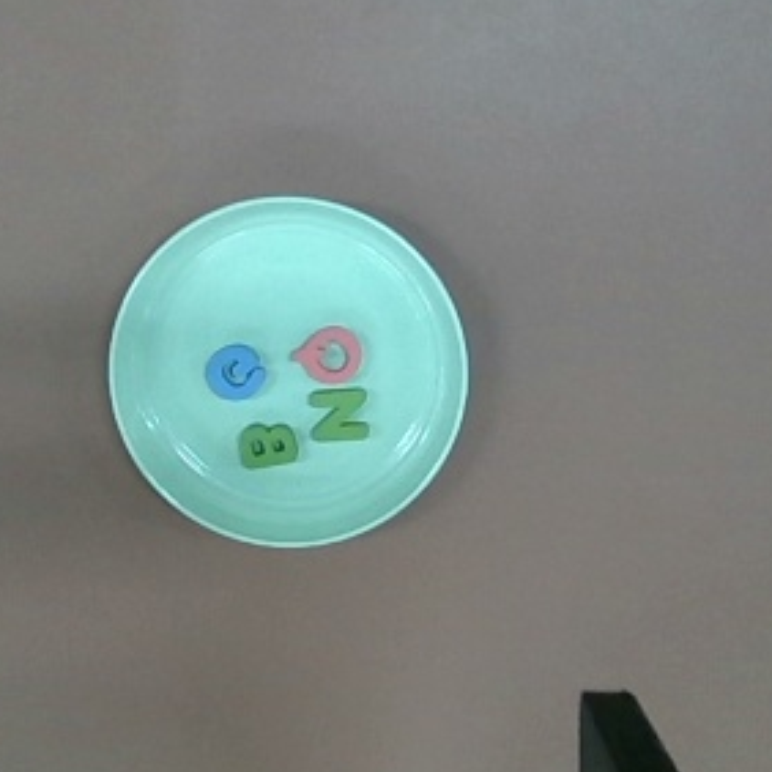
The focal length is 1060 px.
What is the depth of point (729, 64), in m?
0.573
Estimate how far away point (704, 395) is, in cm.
60.4
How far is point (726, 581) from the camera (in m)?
0.622
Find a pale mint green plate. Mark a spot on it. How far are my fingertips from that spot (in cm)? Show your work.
Where the fingertips would meet: at (267, 713), depth ≈ 16.4 cm
Pale mint green plate: at (280, 444), depth ≈ 61.0 cm
Ahead = object depth − fingertip depth = 61.0 − 16.4 = 44.6 cm
Right of the fingertips ≈ -2.2 cm
Down from the fingertips ≈ 0.8 cm
Distance = √(ahead² + right² + down²) = √(44.6² + (-2.2)² + 0.8²) = 44.7 cm
